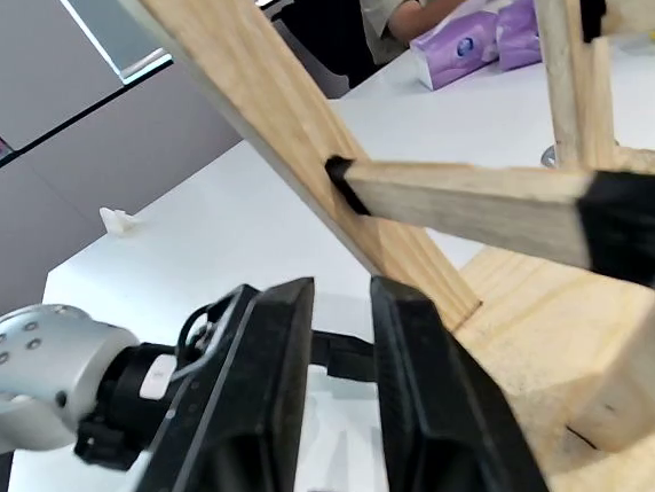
What is the distance between the camera and the spot at x=612, y=172?
about 6.8 centimetres

Depth of the spot at x=293, y=130 from the viewer?
about 13.3 centimetres

Based on this photo, what's the distance between the spot at x=293, y=130 and the spot at x=653, y=487?
about 20.6 centimetres

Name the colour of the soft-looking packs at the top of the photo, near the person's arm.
Purple

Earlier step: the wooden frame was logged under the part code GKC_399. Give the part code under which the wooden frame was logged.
The wooden frame was logged under the part code GKC_399.

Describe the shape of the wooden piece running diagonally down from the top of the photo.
Long, straight and flat-sided

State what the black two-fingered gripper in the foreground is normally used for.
It is normally used for grasping and holding objects.

